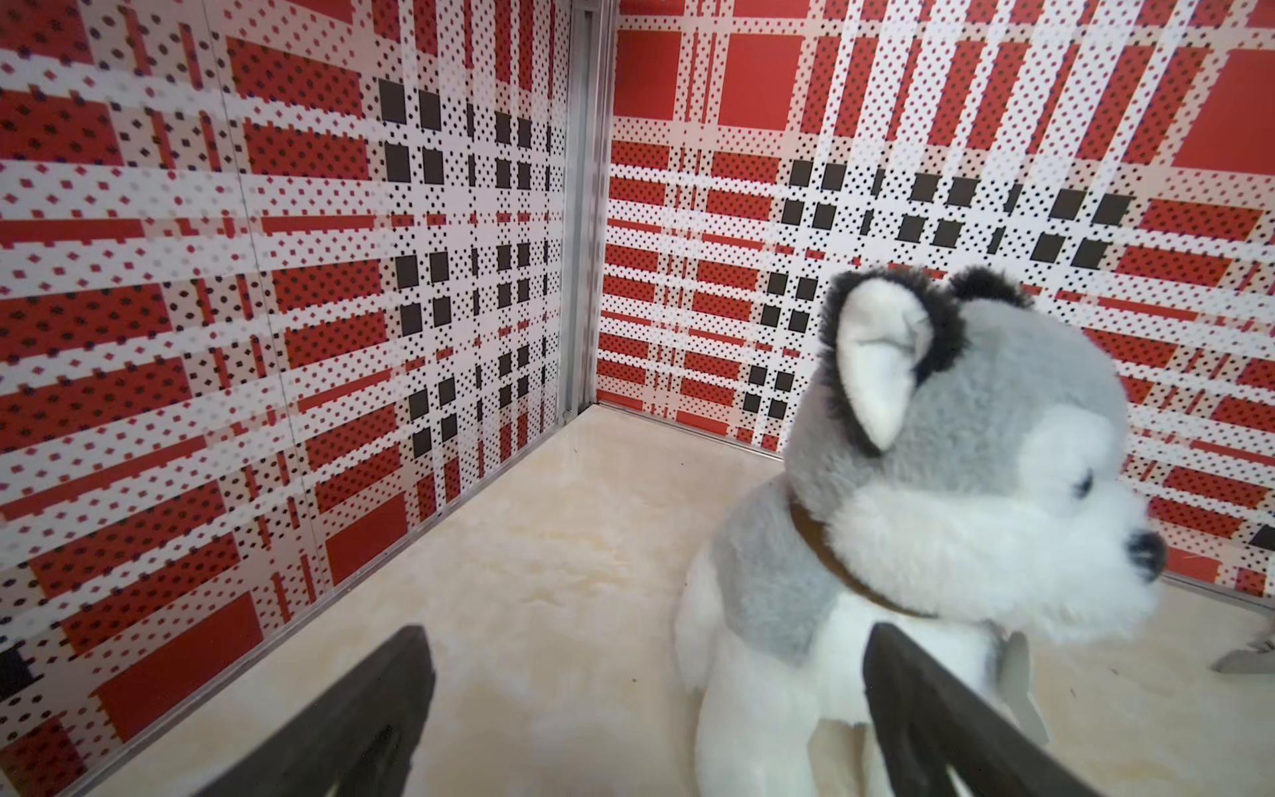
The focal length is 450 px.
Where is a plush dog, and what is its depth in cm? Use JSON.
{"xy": [949, 519], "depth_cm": 13.6}
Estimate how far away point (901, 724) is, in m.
0.08
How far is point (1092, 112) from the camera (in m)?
0.35
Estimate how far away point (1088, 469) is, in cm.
13.2
